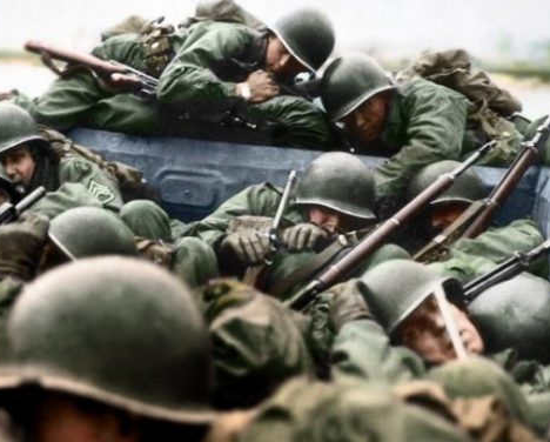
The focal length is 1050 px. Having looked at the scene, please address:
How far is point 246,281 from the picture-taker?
4505 mm

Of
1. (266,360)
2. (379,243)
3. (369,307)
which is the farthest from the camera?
(379,243)

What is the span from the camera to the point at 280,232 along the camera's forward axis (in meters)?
4.80

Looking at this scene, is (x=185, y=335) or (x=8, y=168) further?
(x=8, y=168)

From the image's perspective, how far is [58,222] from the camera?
365 cm

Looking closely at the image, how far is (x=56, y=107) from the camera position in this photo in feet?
19.9

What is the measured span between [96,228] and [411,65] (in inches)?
125

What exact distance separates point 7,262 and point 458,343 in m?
1.54

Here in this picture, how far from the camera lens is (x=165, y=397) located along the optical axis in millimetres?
1946

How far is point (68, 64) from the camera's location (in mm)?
6323

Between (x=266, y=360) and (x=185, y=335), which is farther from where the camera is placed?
(x=266, y=360)

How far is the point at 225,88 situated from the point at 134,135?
0.65m

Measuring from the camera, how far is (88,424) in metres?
1.86

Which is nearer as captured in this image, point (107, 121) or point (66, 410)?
point (66, 410)

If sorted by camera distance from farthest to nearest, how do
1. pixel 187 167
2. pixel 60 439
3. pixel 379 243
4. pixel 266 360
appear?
pixel 187 167
pixel 379 243
pixel 266 360
pixel 60 439

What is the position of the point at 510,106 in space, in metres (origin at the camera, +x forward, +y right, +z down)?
(6.11, 1.36, -0.66)

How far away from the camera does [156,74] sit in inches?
249

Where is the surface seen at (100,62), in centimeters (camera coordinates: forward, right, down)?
(620, -104, -94)

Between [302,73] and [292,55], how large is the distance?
204mm

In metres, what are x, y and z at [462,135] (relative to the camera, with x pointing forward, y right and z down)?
(5.63, 1.00, -0.45)

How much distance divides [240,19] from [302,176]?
1.72m

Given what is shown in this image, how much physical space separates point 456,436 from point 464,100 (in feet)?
14.2

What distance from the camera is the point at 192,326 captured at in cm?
205
